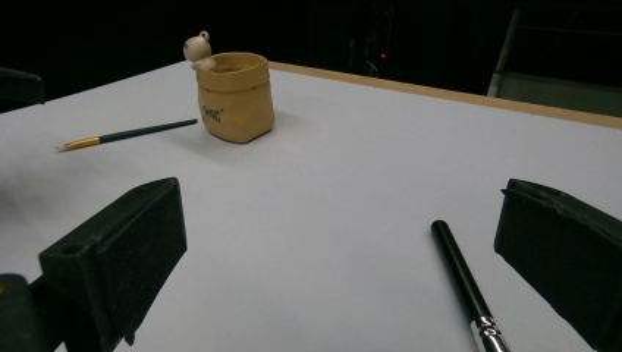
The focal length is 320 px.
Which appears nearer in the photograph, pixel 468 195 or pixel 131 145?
pixel 468 195

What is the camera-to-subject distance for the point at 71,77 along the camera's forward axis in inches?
35.71

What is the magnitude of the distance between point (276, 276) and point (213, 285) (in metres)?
0.04

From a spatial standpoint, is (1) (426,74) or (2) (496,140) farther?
(1) (426,74)

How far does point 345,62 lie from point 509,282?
5.268 ft

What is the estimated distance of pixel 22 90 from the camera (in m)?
0.26

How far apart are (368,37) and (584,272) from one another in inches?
83.03

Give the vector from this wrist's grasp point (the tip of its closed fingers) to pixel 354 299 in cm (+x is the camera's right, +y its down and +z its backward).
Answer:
(1.6, 6.3, -6.7)

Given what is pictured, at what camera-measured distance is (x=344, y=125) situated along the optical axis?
1.211 ft

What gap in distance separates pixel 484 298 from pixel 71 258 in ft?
0.63

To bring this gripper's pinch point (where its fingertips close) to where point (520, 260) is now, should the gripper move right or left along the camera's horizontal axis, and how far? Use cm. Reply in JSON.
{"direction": "right", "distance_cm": 4.5}

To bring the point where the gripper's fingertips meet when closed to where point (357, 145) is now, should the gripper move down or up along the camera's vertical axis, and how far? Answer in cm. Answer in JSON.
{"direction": "up", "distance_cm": 3.7}

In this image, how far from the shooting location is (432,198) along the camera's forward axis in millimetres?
251

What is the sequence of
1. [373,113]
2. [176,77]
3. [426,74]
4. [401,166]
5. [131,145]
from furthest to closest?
[426,74] → [176,77] → [373,113] → [131,145] → [401,166]

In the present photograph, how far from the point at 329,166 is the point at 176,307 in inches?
6.75

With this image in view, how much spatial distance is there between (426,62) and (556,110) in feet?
4.73

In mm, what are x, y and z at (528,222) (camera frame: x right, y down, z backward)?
(54, 11, -78)

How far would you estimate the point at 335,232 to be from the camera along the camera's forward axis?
225mm

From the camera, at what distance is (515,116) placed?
370 mm

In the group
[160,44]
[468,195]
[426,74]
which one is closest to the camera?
[468,195]

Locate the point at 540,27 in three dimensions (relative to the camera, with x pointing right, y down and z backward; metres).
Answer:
(0.986, -0.639, -1.355)

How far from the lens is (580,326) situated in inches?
2.68

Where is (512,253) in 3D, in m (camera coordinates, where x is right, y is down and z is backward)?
(0.054, 0.020, -0.084)

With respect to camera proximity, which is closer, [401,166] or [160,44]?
[401,166]

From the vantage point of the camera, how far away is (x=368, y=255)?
206 mm

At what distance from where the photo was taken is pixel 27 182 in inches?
11.68

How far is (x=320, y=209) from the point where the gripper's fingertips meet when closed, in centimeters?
13.6
